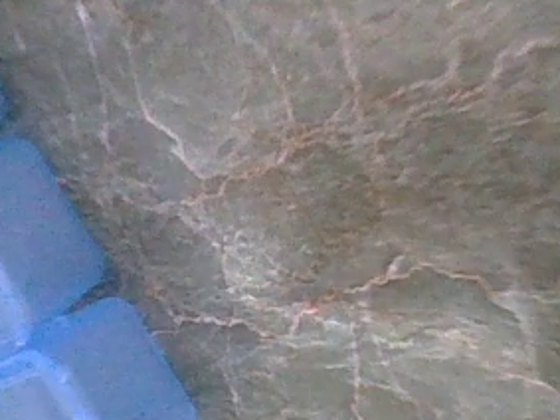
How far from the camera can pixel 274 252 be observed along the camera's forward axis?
11.3cm

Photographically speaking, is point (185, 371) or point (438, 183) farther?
point (185, 371)

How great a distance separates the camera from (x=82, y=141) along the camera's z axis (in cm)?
11.8

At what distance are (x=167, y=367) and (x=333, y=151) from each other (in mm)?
46

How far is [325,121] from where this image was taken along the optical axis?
103 millimetres

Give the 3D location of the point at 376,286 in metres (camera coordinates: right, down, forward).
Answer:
(0.014, 0.011, 0.108)

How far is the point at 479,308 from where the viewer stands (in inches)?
4.09

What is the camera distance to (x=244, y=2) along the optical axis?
0.101 metres

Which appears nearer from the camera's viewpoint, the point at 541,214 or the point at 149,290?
the point at 541,214

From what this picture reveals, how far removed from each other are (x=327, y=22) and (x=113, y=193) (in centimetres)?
4.3

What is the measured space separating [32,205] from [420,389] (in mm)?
62

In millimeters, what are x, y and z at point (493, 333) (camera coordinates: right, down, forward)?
(29, 17, 105)

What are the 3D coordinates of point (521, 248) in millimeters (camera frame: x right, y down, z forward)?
(31, 5, 99)

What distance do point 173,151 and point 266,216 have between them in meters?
0.017

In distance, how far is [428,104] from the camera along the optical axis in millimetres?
97

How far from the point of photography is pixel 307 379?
0.118m

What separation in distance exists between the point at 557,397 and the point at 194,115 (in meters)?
0.063

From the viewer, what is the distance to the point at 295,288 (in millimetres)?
113

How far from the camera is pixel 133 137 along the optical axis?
114 millimetres

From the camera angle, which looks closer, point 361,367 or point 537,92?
point 537,92

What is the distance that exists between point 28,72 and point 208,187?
0.107 feet
